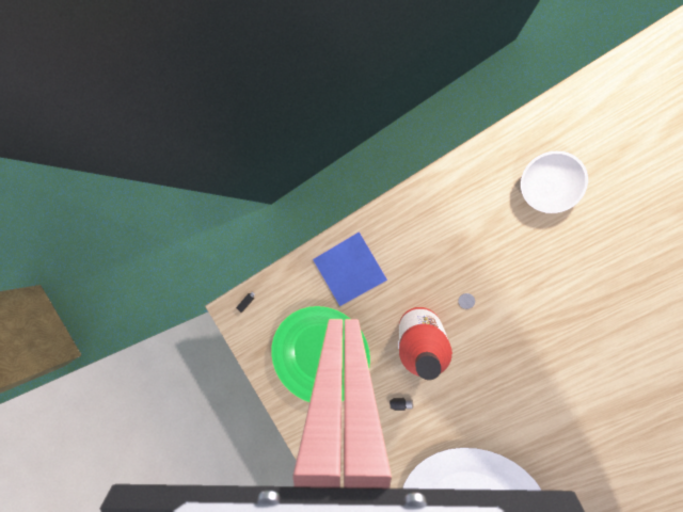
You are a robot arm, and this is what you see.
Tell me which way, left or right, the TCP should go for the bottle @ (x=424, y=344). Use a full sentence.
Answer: Horizontally, the bottle @ (x=424, y=344) is offset from the gripper to the right.
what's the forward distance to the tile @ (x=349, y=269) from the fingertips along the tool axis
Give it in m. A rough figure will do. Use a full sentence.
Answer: The approach depth from the fingertips to the tile @ (x=349, y=269) is about 0.35 meters.
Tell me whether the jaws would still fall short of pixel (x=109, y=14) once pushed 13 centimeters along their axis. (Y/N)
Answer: Y.
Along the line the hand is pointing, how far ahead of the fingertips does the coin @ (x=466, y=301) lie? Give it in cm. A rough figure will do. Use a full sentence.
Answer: The forward distance from the fingertips along the approach axis to the coin @ (x=466, y=301) is 30 centimeters.
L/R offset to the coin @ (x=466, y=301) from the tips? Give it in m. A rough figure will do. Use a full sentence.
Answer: Compared with the fingertips, the coin @ (x=466, y=301) sits off to the side by 0.20 meters to the right.
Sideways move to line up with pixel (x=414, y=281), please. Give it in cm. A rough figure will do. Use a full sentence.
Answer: Measured sideways from the fingers, the position of pixel (x=414, y=281) is 12 centimeters to the right.
